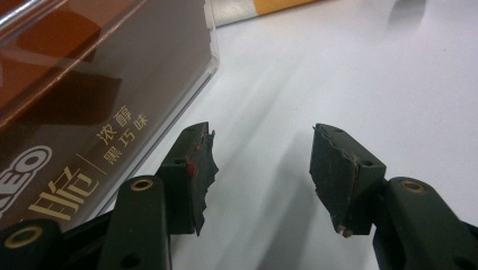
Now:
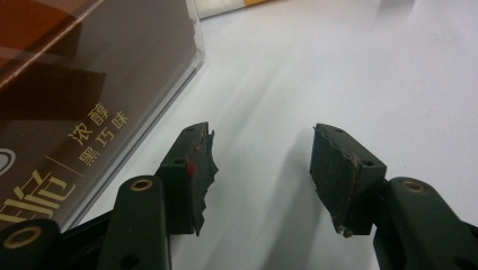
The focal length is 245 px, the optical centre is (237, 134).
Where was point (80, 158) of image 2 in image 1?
[105, 156]
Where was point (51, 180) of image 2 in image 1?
[79, 176]
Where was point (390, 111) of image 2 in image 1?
[398, 119]
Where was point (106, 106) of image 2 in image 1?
[129, 108]
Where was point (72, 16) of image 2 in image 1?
[105, 27]
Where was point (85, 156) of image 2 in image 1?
[108, 155]
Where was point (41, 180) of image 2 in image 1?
[71, 176]
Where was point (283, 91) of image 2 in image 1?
[294, 97]
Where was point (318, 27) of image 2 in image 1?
[328, 36]
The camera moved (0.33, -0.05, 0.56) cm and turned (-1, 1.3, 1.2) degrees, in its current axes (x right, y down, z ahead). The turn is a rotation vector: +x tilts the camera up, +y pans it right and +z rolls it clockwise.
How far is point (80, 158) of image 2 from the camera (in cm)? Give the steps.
In image 1: (105, 156)
Lens distortion: small
Corrected for the turn = (105, 156) rotated by (1, -1.3, -1.2) degrees = (98, 155)
Shift in x = 98 - 80 = 18 px
Pixels from centre = 98 - 237 = -139 px
Depth = (focal length * move right - pixels from centre * move ahead) / shift = (245 * 0.33 - (-139) * 0.56) / 18 = (80.85 - (-77.84)) / 18 = 158.69 / 18 = 8.8 cm
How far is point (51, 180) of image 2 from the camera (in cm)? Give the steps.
In image 1: (79, 176)
Lens distortion: small
Corrected for the turn = (79, 176) rotated by (1, -1.3, -1.2) degrees = (72, 176)
Shift in x = 72 - 51 = 21 px
Pixels from centre = 72 - 237 = -165 px
Depth = (focal length * move right - pixels from centre * move ahead) / shift = (245 * 0.33 - (-165) * 0.56) / 21 = (80.85 - (-92.4)) / 21 = 173.25 / 21 = 8.2 cm
